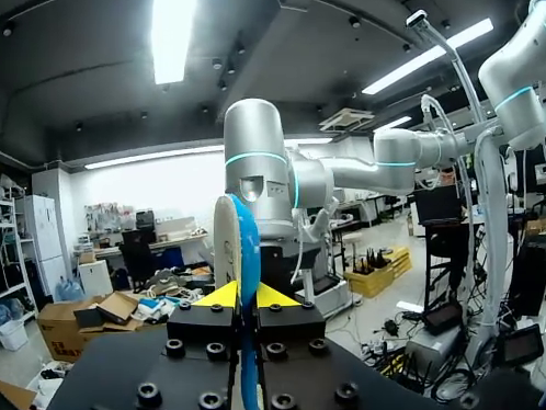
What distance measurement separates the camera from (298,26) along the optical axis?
8.296 ft

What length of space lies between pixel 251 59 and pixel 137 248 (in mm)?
3110

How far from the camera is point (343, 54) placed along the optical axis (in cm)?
329.7

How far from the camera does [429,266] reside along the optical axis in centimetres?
141.5

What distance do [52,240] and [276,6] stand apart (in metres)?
4.876

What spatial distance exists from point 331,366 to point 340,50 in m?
4.267

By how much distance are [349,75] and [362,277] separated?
392.3 cm

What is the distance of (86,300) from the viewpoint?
3.881 ft

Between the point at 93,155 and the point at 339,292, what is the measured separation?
483.0cm

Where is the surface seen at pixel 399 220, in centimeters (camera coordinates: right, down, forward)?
(346.2, 44.4, 563.9)

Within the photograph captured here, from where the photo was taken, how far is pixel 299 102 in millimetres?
5144

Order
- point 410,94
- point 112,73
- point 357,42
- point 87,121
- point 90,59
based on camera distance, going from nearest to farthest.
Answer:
point 90,59, point 112,73, point 357,42, point 87,121, point 410,94

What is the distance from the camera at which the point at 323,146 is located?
635.5cm

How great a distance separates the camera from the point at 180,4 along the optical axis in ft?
3.356

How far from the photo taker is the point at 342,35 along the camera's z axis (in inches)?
109.05

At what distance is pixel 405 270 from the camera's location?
248.0 cm

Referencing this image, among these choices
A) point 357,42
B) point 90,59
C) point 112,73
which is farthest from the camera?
point 357,42

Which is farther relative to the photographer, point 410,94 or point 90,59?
point 410,94

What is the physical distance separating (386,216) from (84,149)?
7737 millimetres

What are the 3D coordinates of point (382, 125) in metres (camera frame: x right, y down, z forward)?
(3.059, -2.145, 5.638)

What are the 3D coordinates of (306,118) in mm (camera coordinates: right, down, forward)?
(868, -2137, 5483)

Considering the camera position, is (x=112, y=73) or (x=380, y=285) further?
(x=112, y=73)
